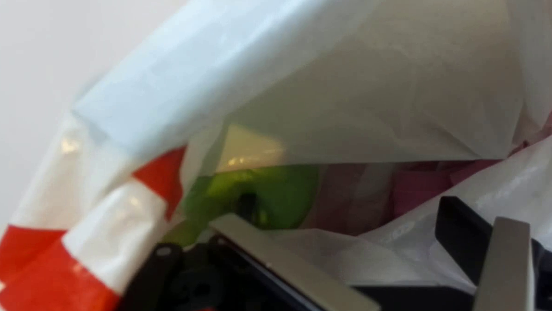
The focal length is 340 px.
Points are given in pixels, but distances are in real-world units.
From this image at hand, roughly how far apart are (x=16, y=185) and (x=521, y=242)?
322mm

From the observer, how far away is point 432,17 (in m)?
0.186

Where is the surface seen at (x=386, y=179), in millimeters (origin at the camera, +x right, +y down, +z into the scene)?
(71, 15, 216)

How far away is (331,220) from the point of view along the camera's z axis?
22.8 centimetres

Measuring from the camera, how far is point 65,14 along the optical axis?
0.214 m

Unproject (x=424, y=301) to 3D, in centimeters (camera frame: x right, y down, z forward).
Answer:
(3.8, 3.8, 8.6)

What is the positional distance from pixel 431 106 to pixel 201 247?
0.518 feet

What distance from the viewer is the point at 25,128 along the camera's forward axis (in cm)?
24.8

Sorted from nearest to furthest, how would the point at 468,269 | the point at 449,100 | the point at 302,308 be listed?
1. the point at 302,308
2. the point at 468,269
3. the point at 449,100

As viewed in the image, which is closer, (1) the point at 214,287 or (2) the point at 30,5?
(1) the point at 214,287

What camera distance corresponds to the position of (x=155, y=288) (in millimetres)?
86

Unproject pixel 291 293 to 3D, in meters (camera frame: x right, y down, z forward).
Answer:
(0.004, 0.033, 0.080)

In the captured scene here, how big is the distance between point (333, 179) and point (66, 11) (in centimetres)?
19.6

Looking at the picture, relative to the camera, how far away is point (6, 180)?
0.874 ft

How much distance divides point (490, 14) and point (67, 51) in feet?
0.831

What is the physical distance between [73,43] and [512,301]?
0.255m

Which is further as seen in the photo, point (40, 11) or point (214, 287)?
point (40, 11)

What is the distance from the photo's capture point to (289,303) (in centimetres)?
8.1

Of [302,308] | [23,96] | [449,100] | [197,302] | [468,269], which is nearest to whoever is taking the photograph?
[302,308]

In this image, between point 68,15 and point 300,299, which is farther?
point 68,15

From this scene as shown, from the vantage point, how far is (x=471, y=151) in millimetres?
204

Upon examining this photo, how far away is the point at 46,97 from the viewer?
23.6 centimetres

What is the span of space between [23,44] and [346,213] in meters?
0.238
